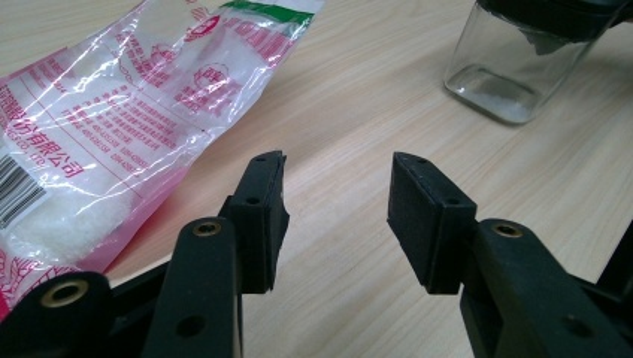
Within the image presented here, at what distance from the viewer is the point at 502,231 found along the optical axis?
0.074 metres

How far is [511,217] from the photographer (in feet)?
0.610

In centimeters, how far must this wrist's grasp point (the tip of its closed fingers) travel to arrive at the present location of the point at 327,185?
7.9

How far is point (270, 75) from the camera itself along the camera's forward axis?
17.8cm

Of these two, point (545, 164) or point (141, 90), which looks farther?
point (545, 164)

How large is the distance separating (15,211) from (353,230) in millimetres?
153

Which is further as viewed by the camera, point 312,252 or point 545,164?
point 545,164

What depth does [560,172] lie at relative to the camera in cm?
21.2

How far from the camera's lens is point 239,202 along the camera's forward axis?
0.258 ft

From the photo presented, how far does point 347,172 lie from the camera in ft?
0.651

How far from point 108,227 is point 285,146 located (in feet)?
0.348

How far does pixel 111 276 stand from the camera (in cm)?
14.7

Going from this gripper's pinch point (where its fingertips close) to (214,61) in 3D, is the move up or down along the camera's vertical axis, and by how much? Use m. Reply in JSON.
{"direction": "up", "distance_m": 0.070}

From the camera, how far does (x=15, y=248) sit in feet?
0.437

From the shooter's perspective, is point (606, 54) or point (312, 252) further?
point (606, 54)

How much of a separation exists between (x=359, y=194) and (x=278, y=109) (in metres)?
0.089

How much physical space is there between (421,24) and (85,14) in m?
0.323

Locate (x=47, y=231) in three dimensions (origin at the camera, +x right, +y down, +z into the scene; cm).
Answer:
(-11.5, 2.2, 13.7)

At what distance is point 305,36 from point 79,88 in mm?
193

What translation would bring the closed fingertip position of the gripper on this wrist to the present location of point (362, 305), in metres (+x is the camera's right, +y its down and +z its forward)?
(0.011, 0.056, 0.037)

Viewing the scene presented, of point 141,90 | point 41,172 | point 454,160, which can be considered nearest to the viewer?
point 41,172

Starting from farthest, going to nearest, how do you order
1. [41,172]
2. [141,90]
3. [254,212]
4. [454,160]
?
[454,160], [141,90], [41,172], [254,212]

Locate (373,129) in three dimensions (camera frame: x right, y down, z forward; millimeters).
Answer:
(40, -35, 225)

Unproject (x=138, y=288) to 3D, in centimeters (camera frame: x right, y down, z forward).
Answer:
(-3.7, 2.3, 6.7)

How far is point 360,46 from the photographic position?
0.964 feet

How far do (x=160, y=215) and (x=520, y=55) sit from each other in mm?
229

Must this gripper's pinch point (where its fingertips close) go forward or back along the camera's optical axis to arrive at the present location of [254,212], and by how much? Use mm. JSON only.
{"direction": "back", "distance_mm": 34}
